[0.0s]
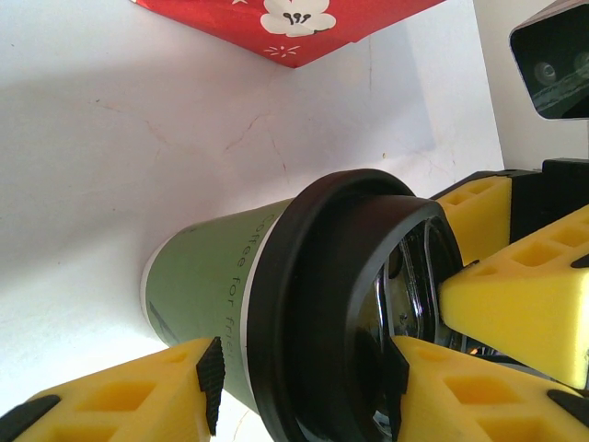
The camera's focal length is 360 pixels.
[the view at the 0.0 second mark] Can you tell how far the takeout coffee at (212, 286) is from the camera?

about 10.7 cm

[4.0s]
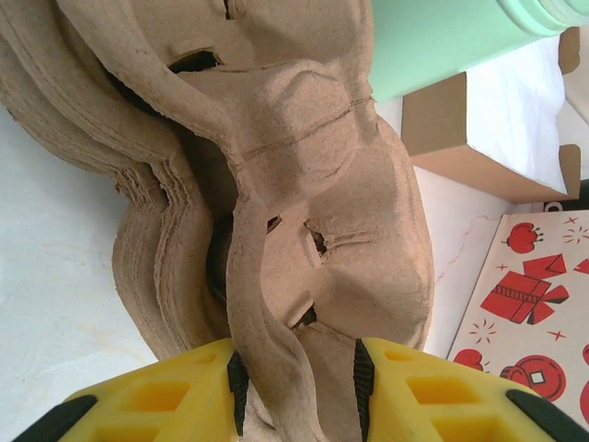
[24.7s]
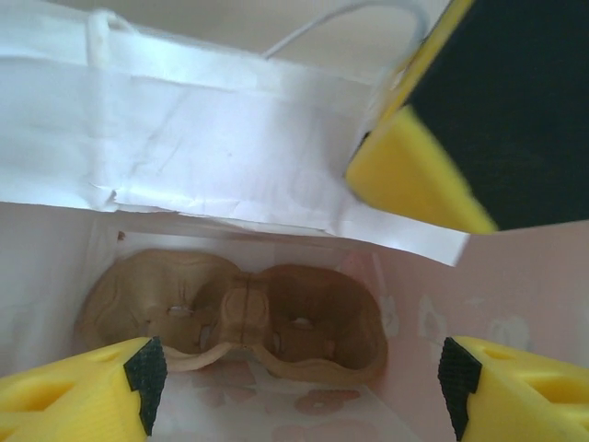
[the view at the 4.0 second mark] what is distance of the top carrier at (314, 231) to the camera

about 15.7 cm

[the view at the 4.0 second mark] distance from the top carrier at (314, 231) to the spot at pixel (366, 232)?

about 2.3 cm

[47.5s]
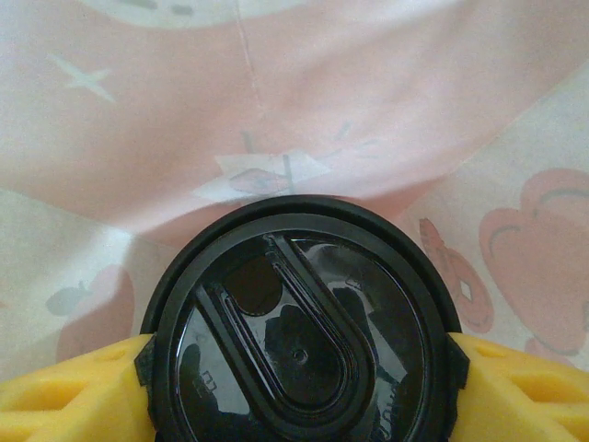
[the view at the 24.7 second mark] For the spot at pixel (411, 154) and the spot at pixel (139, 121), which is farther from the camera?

the spot at pixel (139, 121)

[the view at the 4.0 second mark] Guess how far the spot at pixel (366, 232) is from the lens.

about 14.8 cm

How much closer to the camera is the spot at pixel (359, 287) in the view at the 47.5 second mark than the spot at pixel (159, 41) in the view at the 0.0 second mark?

8.4 cm

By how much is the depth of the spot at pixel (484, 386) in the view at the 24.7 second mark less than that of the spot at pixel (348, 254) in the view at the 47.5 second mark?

2.2 cm

